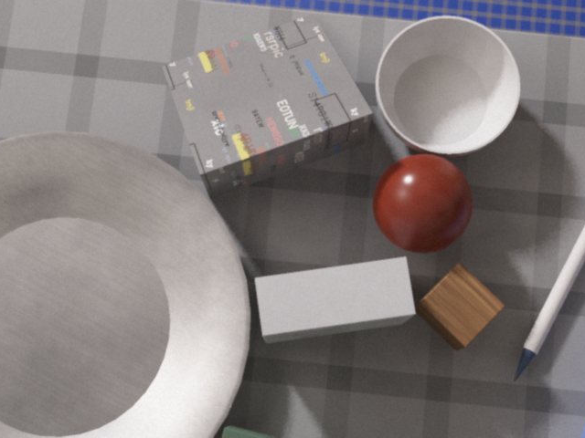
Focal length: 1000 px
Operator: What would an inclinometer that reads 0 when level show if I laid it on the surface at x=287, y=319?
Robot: 0°
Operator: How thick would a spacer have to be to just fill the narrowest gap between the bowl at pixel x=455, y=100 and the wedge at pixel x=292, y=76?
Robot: 10 millimetres
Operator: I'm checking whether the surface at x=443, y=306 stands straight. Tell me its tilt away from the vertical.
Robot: 90°
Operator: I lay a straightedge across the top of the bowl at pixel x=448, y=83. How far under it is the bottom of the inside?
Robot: 30 millimetres
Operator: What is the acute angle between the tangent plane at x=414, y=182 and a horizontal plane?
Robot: 21°
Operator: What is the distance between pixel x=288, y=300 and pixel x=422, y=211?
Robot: 88 millimetres
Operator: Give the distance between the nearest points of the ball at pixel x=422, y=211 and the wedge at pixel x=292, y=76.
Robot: 25 millimetres
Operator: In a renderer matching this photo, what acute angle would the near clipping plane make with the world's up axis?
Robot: 79°
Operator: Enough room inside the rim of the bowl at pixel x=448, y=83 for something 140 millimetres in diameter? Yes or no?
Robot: no
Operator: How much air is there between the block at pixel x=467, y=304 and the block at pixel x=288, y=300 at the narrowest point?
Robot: 7 millimetres
